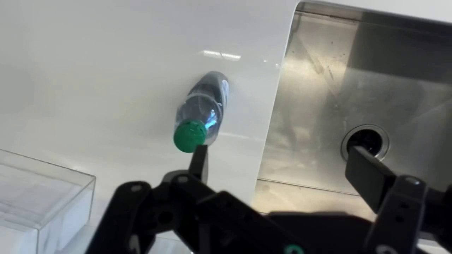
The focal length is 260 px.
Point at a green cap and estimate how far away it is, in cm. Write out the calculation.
Pixel: (190, 132)
Edges: (176, 146), (203, 124)
Size in the image = sqrt((203 - 176)^2 + (146 - 124)^2) = 35 px
Physical size: about 3.7 cm
Depth = focal length * physical size / size in the image = 260 * 3.7 / 35 = 27.5 cm
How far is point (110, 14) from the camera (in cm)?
42.0
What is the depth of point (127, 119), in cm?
47.6
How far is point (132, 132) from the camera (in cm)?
48.5
